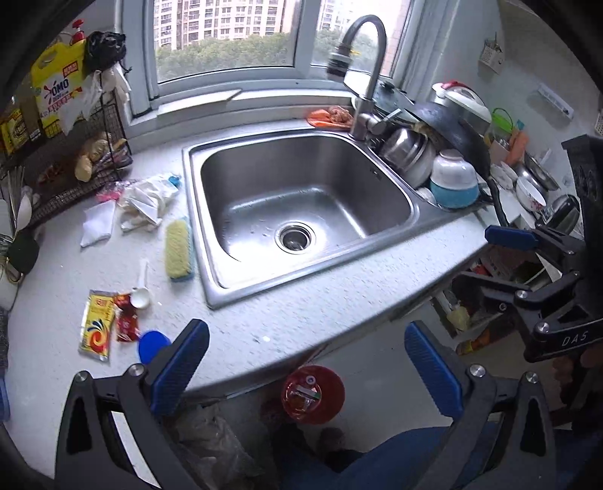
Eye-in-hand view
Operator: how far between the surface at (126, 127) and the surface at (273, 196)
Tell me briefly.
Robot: Somewhere around 452 mm.
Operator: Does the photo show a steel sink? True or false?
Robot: true
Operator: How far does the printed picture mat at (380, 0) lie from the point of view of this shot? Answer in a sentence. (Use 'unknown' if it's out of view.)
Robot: unknown
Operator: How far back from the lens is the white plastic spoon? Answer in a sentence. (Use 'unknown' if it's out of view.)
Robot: The depth is 239 mm.
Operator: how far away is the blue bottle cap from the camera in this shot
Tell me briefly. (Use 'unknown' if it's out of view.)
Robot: About 197 mm from the camera.
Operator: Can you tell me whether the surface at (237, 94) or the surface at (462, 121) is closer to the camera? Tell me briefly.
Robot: The surface at (462, 121), I think.
